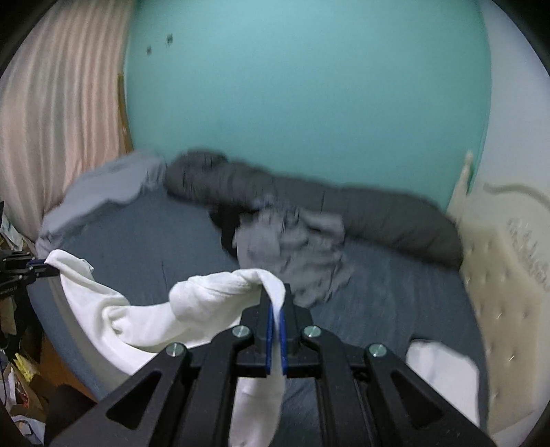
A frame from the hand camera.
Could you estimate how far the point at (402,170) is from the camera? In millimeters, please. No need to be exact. 1044 millimeters
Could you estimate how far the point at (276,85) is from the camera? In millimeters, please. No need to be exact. 1039 millimeters
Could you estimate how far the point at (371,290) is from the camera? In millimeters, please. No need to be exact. 740 millimeters
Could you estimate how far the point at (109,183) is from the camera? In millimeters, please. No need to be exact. 1083 millimeters
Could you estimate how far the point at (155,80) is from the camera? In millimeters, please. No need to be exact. 1218 millimeters
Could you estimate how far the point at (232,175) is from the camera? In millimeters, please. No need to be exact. 1121 millimeters
